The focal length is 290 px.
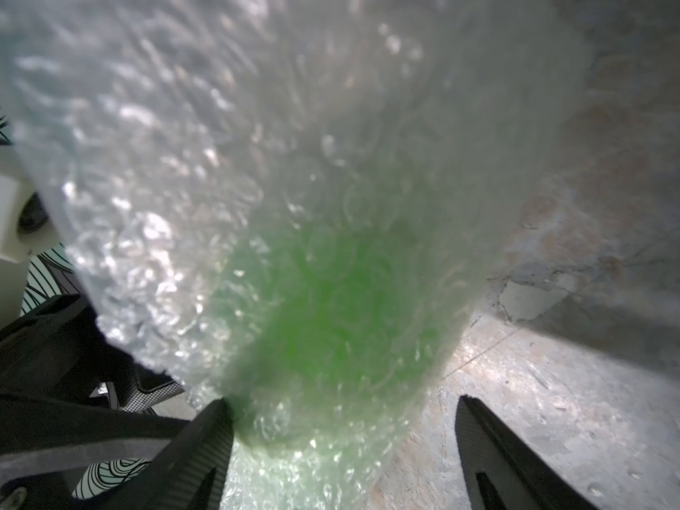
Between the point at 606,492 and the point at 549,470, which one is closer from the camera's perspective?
the point at 549,470

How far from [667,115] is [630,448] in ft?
0.322

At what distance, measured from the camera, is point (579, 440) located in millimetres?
106

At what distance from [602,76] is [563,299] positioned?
0.063 meters

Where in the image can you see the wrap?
(233, 177)

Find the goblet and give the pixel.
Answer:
(335, 300)

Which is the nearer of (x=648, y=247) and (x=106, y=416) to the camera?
(x=648, y=247)

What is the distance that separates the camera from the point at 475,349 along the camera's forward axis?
12.0 cm

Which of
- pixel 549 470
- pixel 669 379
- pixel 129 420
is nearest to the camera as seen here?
pixel 549 470

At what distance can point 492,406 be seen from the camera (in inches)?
4.79

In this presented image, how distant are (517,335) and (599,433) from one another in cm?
4.0

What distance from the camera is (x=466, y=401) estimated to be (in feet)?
0.309

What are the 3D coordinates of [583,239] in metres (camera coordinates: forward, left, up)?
(0.090, -0.076, 0.005)

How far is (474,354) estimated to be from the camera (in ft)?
0.396

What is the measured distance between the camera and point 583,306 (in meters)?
0.094

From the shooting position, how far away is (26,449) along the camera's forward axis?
89 millimetres

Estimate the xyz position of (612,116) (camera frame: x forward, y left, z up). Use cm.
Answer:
(7.9, -7.6, 3.6)

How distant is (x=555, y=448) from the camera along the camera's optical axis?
0.365 feet

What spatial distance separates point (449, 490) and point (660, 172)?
6.03 inches
